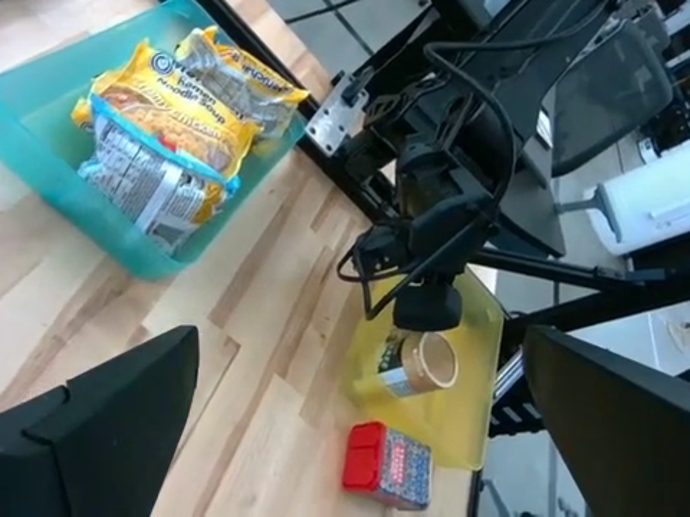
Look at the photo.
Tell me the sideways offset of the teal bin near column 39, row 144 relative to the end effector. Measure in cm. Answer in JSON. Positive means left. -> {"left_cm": 20.9}
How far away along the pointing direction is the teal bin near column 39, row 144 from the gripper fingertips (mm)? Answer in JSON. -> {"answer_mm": 234}
